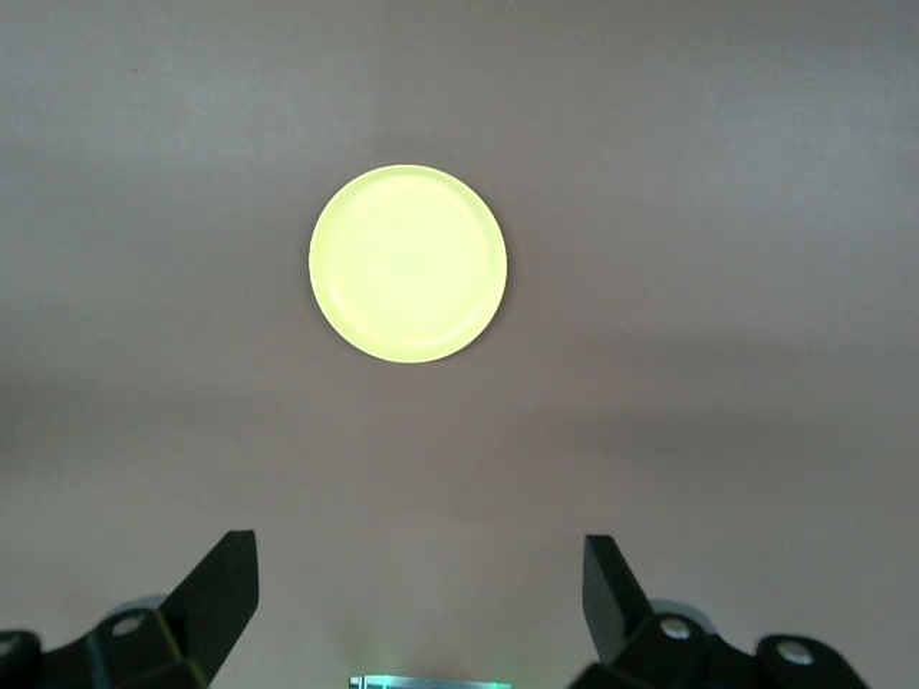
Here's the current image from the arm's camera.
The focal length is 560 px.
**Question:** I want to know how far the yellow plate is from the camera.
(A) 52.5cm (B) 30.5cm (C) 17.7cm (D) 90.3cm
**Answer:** (A)

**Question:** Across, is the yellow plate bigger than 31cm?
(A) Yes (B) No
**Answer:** (B)

